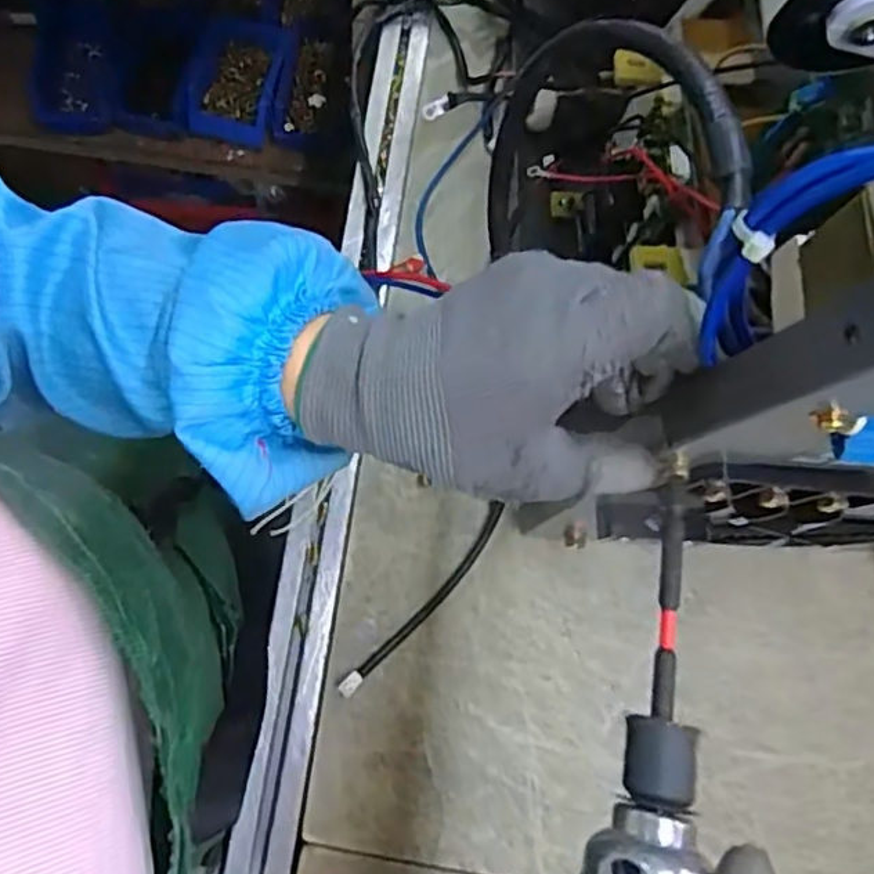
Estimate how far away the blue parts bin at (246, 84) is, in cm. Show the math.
Endpoints: (255, 21), (224, 143)
Physical span ≈ 17.2 cm
Apparent span = √((255 − 224)² + (143 − 21)²) = 126 px
Focal length ≈ 790 px
Distance = focal length × physical span ÷ apparent span = 790 × 17.2 ÷ 126 = 107.8 cm
